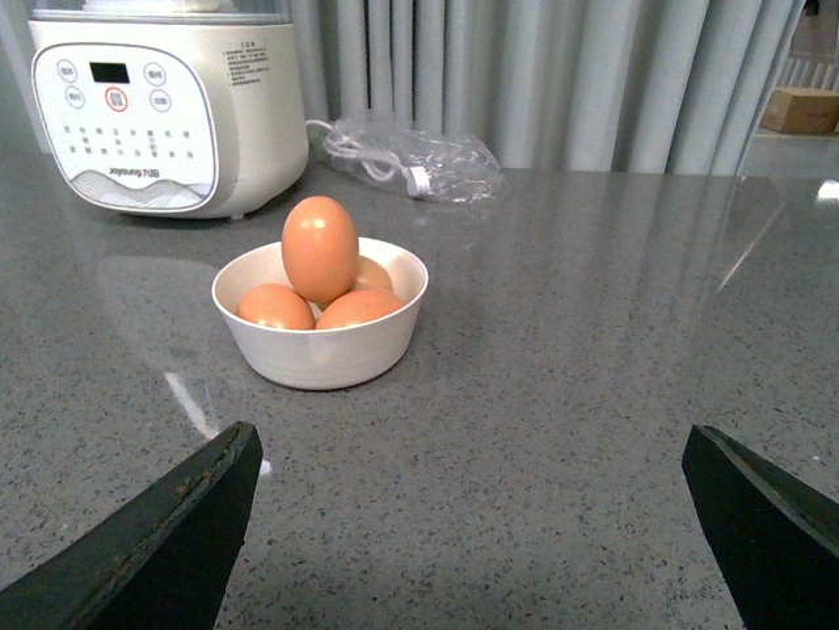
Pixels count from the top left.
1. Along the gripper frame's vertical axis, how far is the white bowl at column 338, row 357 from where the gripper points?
down: 7.7cm
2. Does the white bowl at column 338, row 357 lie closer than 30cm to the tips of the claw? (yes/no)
yes
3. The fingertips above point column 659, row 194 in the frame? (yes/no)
no
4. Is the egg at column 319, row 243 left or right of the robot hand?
left
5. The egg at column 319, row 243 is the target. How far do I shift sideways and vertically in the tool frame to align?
left: 6.2cm and down: 3.3cm
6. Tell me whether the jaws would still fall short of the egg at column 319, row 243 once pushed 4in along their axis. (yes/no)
yes
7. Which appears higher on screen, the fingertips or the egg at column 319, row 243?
the egg at column 319, row 243
